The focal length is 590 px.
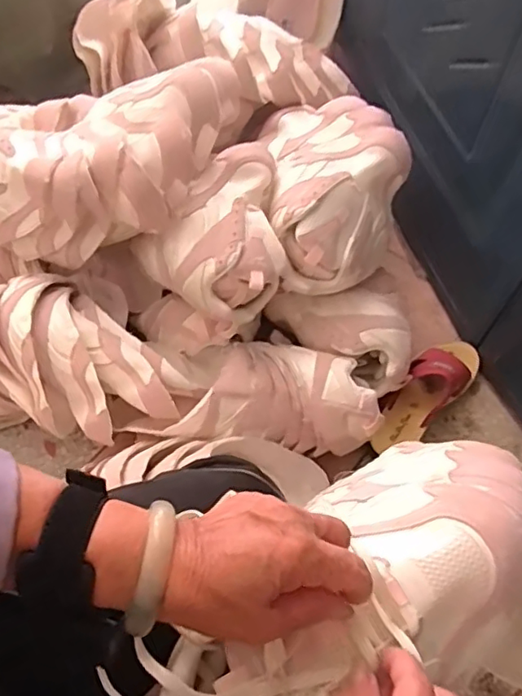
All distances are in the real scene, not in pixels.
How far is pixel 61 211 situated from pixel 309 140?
1.105ft

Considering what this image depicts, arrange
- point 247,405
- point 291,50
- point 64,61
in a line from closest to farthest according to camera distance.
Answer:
point 247,405
point 291,50
point 64,61

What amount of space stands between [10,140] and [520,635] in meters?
0.91

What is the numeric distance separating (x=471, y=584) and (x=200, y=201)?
565mm

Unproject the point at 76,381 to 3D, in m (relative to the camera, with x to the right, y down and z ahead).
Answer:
(-0.230, 0.043, 0.729)

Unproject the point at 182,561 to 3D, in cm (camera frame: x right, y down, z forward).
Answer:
(-3.8, 10.2, 27.4)

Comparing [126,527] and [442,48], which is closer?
[126,527]

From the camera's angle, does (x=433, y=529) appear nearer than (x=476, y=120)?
Yes

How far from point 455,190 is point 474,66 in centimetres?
16.5

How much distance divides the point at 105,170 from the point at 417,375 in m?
0.50

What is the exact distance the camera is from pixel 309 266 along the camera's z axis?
2.508 ft

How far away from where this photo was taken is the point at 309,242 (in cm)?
75.1

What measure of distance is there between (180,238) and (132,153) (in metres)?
0.11

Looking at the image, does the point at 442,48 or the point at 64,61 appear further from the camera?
the point at 64,61

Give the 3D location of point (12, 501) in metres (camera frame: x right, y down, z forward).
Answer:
(-0.115, 0.071, 0.263)

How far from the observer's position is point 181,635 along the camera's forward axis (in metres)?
0.35

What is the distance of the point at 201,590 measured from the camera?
0.885 feet

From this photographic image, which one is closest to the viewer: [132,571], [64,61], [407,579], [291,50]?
[132,571]

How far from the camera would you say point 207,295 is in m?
0.76

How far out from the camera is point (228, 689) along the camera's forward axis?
12.31 inches

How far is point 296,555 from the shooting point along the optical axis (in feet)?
0.91

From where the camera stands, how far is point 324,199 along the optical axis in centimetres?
75.4

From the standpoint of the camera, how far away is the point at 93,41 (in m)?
0.94
